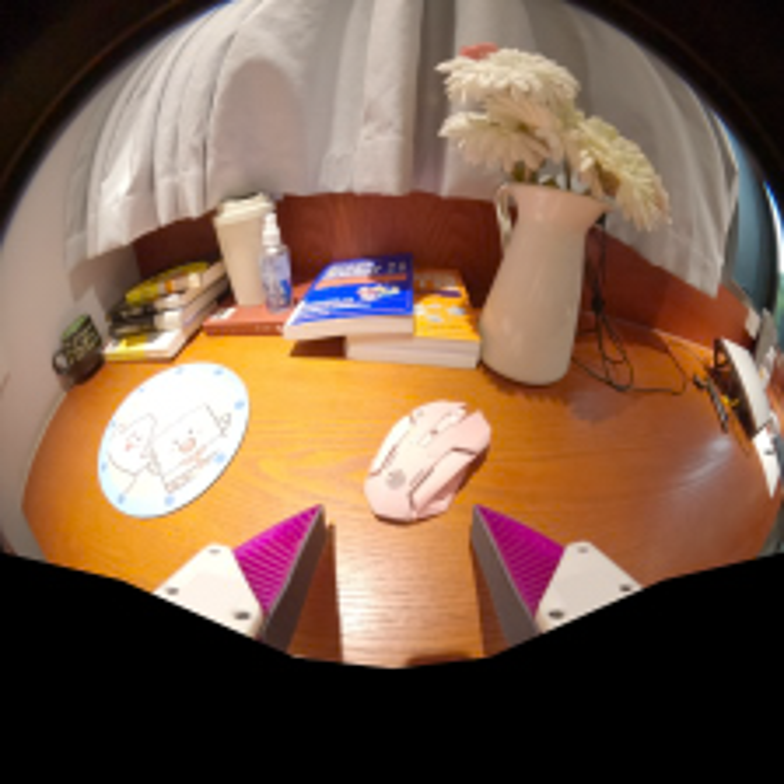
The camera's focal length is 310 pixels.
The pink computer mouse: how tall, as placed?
0.038 metres
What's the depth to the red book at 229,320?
0.382 metres
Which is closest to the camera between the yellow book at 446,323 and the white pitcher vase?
the white pitcher vase
